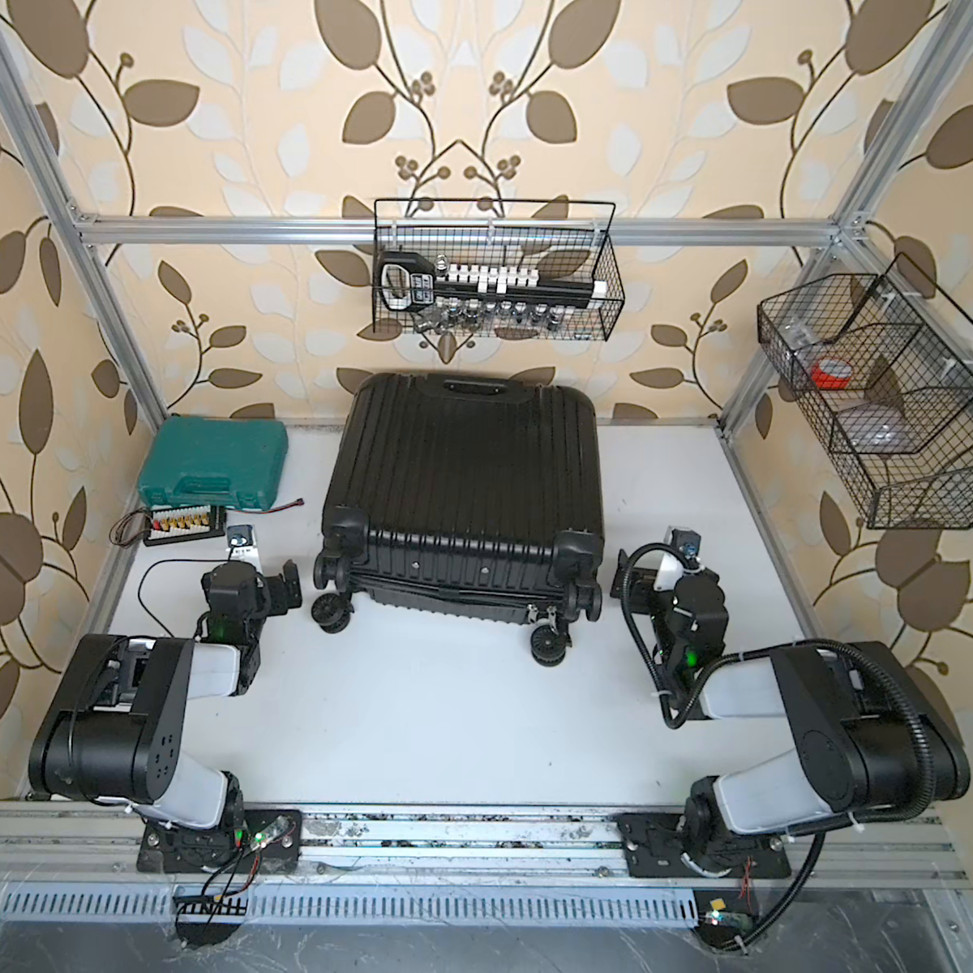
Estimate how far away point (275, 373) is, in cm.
118.6
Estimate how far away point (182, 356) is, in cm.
115.2
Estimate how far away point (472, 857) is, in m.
0.750
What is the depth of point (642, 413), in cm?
126.0
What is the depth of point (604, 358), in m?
1.154
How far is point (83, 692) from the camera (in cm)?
47.8
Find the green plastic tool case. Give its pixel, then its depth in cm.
(186, 461), 113.4 cm
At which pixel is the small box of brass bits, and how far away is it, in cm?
(166, 525), 105.7 cm
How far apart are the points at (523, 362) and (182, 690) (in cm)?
88.8
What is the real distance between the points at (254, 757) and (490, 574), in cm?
44.2
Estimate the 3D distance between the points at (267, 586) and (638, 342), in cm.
80.5
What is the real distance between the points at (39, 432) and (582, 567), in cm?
82.6
